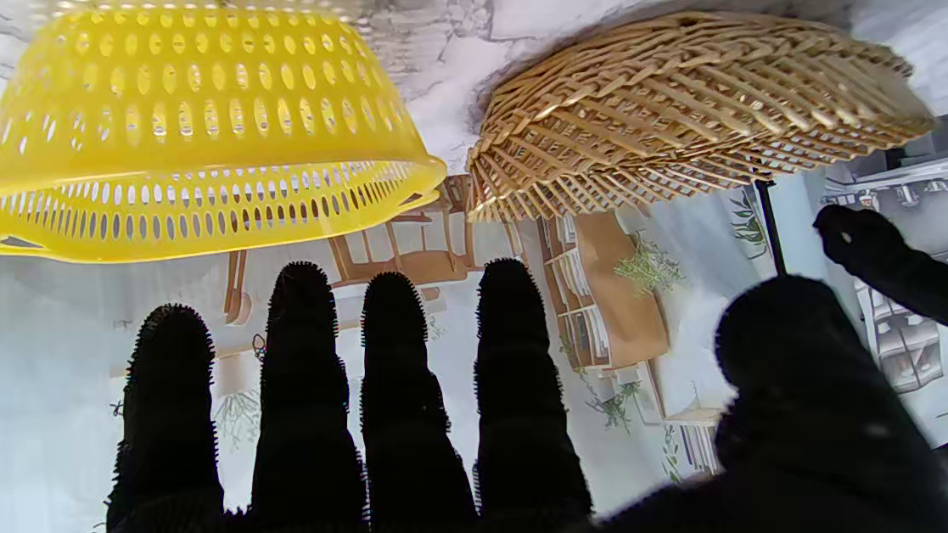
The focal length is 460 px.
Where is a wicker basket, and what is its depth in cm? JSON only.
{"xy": [699, 102], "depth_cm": 20.6}
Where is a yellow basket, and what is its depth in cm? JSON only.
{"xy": [202, 134], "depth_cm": 13.1}
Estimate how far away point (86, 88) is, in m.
0.131
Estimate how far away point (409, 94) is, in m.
0.273
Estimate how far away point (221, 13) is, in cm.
15.9
